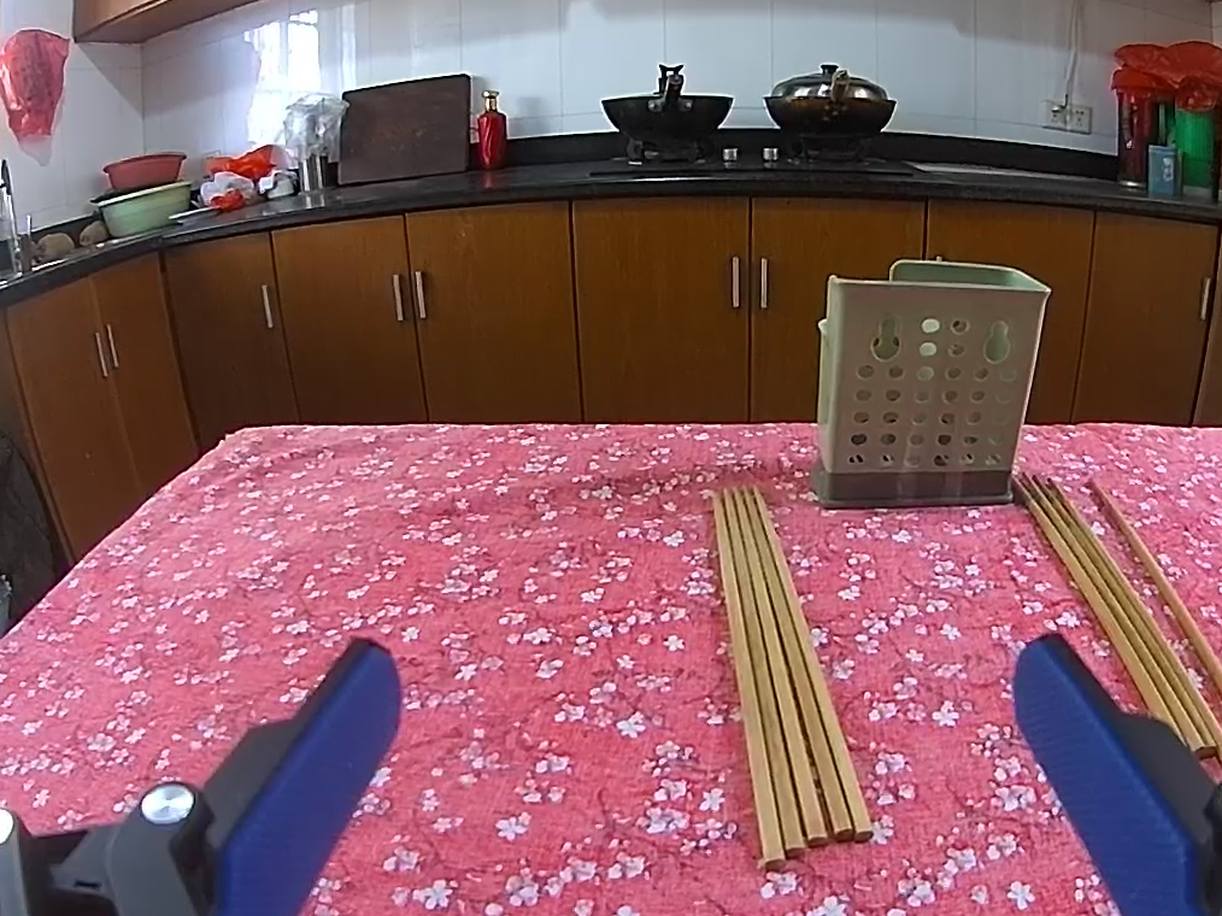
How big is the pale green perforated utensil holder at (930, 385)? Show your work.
Real size ≈ 15.8 cm
Opposite edges: (923, 506), (938, 260)
Apparent size = sqrt((938 - 923)^2 + (506 - 260)^2) = 246 px
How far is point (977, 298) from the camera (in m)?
0.399
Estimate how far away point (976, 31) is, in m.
1.818
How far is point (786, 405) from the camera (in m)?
1.673
